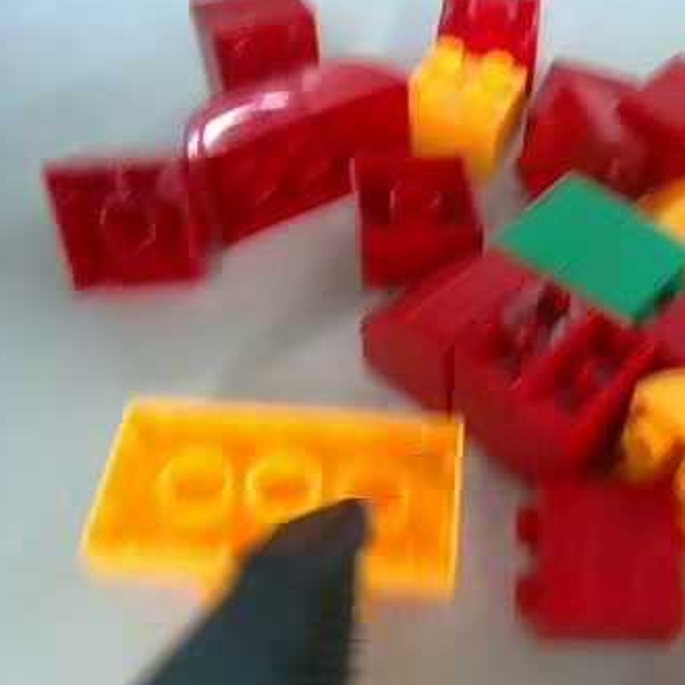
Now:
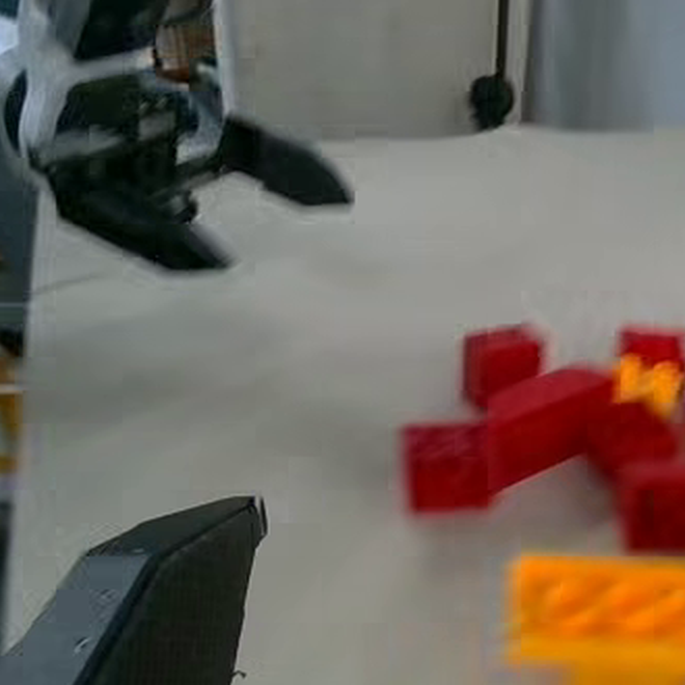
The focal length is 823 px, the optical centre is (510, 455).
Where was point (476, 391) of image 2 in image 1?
[211, 90]
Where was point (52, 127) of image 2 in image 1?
out of view
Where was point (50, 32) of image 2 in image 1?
out of view
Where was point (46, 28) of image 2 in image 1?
out of view
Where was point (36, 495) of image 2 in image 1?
out of view
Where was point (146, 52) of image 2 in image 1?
out of view
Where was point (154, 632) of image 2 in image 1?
on the gripper
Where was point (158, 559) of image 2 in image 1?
on the gripper
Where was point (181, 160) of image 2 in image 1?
out of view
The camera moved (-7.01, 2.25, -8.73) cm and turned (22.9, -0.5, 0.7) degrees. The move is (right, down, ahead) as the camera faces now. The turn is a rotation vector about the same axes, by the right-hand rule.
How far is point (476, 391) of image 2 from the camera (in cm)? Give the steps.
In image 1: (211, 90)
Lens distortion: small
With the camera's turn undone = (211, 90) rotated by (-22.9, 0.5, -0.7) degrees = (242, 444)
Disparity in x = 242 − 476 = -234 px
Pixels from centre = 242 − 510 = -268 px
Depth = (focal length × move right − pixels from centre × move ahead) / disparity = (823 × (-7.01) − (-268) × (-8.73)) / (-234) = (-5769.23 − 2339.64) / (-234) = -8108.87 / (-234) = 34.7 cm
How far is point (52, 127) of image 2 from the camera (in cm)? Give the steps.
In image 1: out of view, so can't triangulate
Depth by eye ≈ 30.1 cm
